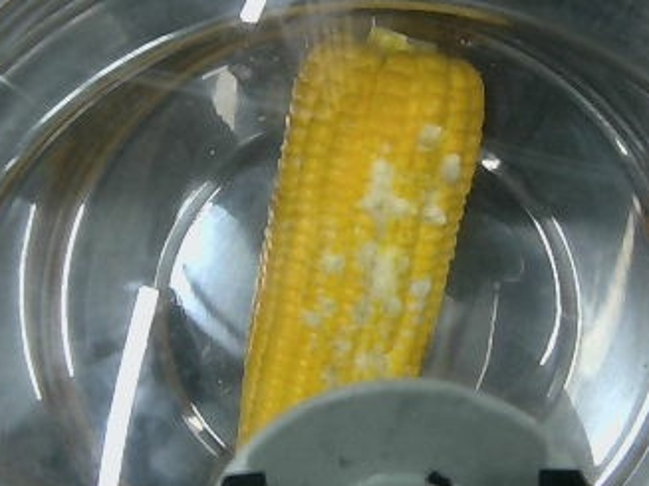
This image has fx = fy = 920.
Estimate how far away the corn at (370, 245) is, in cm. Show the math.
Real size ≈ 4.8 cm
Endpoints: (268, 225), (449, 262)
Size in pixels = √((449 - 268)² + (262 - 225)²) = 185 px
Distance from the camera = focal length · real size / size in pixels = 920 · 4.8 / 185 = 23.9 cm
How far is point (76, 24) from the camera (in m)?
0.190
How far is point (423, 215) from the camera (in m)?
0.230
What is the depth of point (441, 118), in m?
0.224
